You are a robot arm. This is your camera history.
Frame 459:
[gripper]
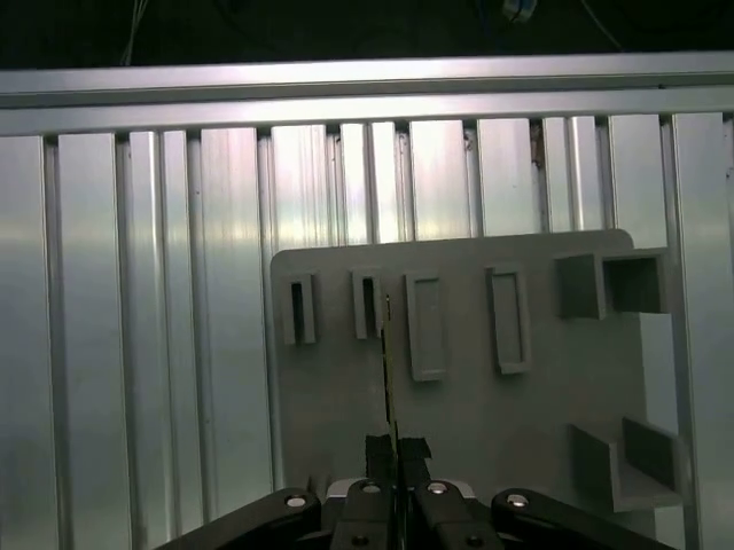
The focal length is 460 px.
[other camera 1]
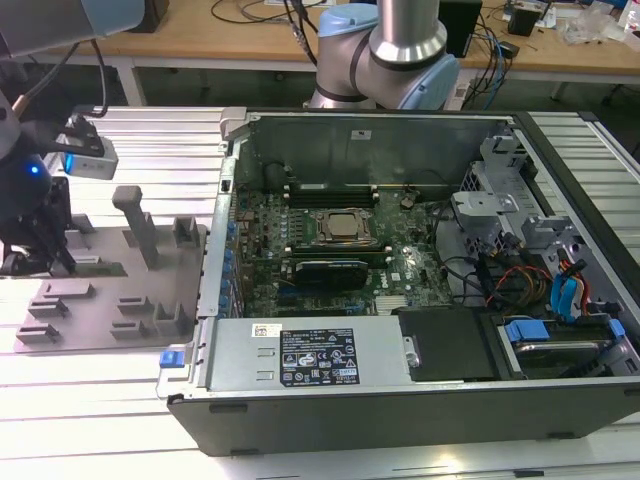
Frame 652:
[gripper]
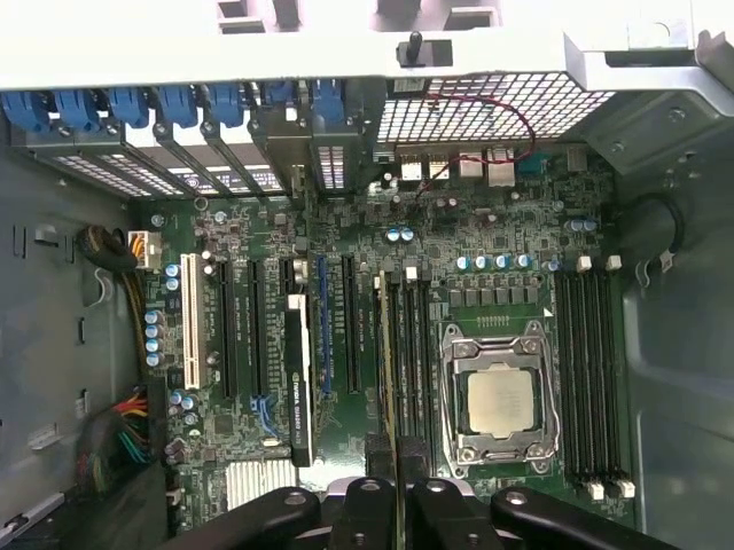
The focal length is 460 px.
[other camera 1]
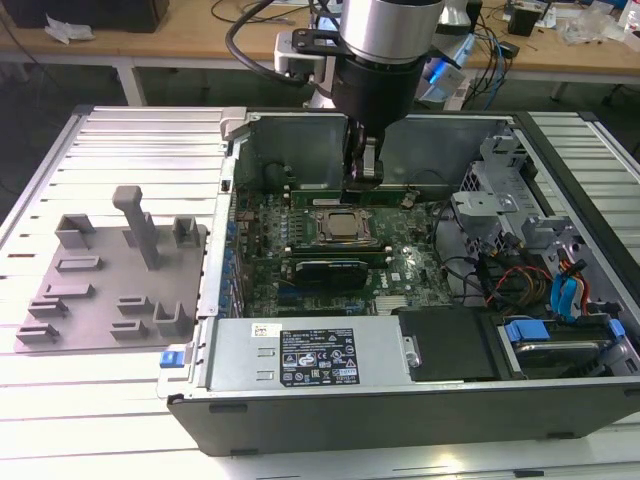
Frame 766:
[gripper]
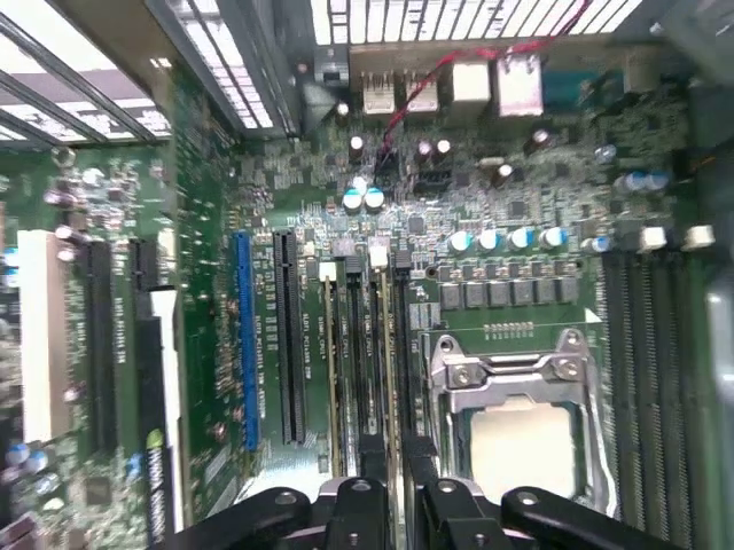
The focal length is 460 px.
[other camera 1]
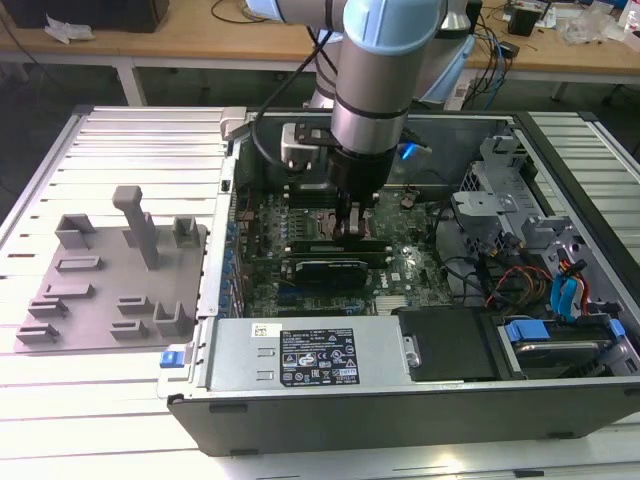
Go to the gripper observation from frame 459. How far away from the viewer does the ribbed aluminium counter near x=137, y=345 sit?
25.2 centimetres.
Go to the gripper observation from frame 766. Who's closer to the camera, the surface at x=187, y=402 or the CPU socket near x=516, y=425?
The surface at x=187, y=402.
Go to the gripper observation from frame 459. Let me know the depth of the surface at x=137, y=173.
25.5 centimetres.
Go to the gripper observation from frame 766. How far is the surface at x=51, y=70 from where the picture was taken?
13.8 centimetres.
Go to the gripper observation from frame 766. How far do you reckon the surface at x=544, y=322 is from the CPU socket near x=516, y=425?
4.6 centimetres.
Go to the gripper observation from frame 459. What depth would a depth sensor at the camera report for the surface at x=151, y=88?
25.3 centimetres.
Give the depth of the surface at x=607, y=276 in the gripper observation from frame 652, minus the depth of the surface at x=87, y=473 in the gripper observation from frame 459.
5.7 centimetres.
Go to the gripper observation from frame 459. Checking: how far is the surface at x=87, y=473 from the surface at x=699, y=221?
38.1 centimetres.
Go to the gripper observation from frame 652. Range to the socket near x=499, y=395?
29.7 centimetres.
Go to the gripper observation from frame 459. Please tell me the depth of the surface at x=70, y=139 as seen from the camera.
25.3 centimetres.
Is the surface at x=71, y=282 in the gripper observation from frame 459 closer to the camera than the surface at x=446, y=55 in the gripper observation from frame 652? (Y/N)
N.
